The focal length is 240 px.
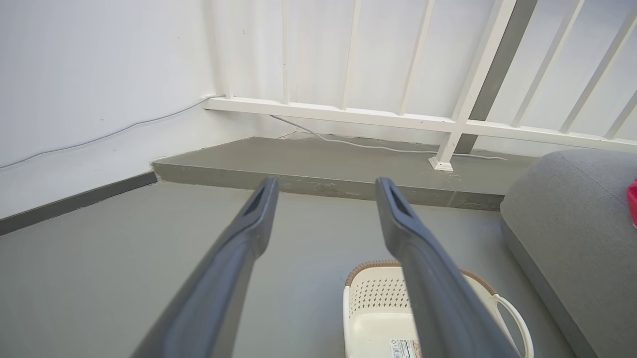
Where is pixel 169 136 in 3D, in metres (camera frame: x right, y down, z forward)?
(-0.481, -0.110, 0.772)

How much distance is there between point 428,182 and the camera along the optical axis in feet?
2.669

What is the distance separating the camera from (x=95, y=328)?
0.448 m

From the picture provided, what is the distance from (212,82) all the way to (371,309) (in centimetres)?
78.5

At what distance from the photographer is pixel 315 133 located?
103.6 centimetres

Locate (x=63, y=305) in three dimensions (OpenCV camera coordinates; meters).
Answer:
(-0.540, 0.286, 0.473)

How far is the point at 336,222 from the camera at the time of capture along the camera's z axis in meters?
0.733

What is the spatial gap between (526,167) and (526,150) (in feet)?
0.488

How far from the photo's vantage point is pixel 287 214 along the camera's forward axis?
0.746m

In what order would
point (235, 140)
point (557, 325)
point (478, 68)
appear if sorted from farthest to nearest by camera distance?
point (235, 140)
point (478, 68)
point (557, 325)

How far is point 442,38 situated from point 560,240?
75.0 centimetres

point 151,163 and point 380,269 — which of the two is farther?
point 151,163

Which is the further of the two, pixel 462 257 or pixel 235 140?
pixel 235 140

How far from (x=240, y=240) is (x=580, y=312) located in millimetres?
664

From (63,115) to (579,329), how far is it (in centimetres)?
122.2

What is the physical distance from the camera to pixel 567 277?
452 millimetres

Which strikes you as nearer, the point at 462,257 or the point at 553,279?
the point at 553,279

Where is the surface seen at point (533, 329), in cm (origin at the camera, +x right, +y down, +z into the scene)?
(48.1, 35.8, 50.8)

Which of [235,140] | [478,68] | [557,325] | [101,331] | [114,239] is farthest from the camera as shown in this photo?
[235,140]

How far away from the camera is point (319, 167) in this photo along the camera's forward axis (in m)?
0.842

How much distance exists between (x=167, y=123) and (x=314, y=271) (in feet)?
2.065

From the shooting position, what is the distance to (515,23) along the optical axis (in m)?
0.779

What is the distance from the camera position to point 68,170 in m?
0.635
